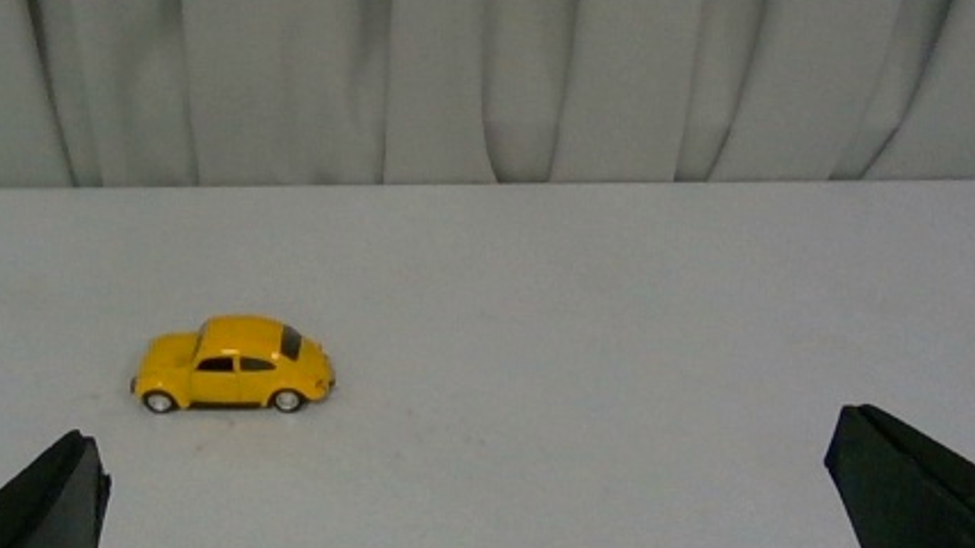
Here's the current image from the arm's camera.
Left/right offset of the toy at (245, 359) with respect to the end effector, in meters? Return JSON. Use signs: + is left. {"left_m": 0.064}
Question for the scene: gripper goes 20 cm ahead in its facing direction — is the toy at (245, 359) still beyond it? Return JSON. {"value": true}
